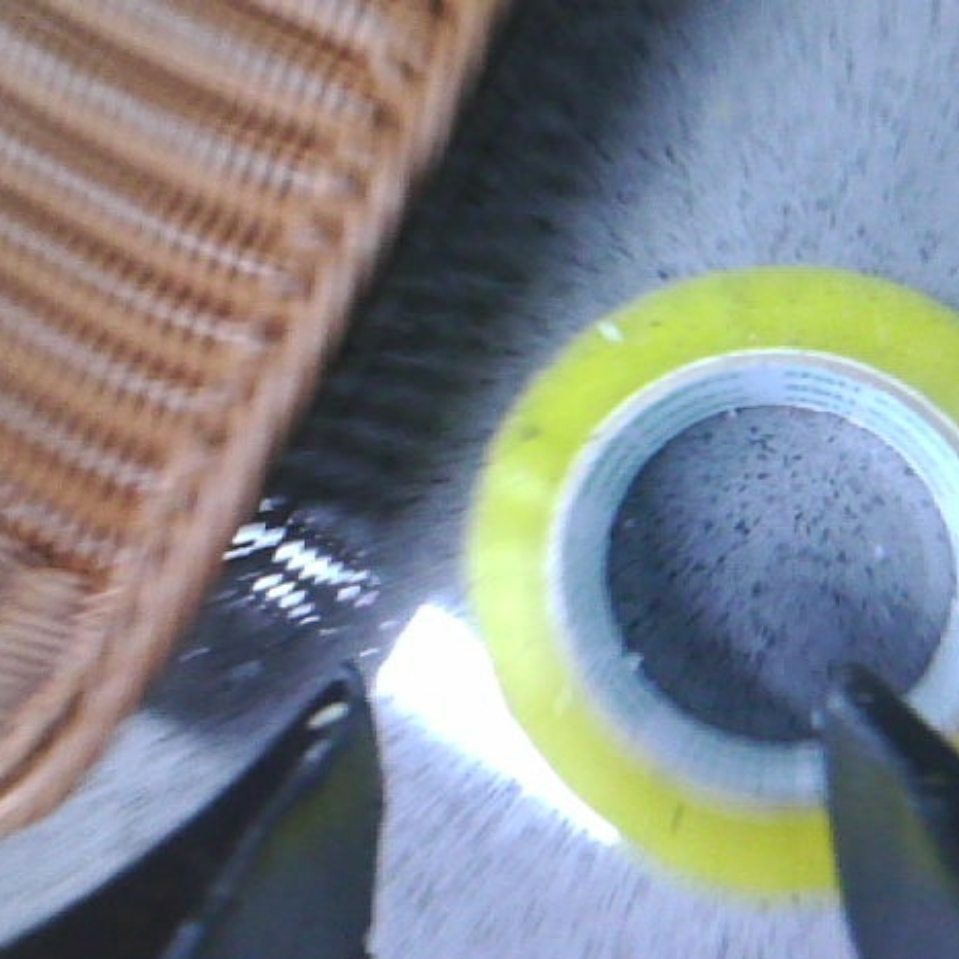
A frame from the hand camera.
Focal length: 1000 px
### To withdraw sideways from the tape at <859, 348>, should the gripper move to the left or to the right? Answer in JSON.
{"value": "left"}

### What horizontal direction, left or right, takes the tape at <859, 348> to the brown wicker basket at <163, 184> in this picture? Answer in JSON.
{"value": "left"}

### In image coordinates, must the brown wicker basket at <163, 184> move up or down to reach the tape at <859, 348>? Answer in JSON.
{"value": "down"}

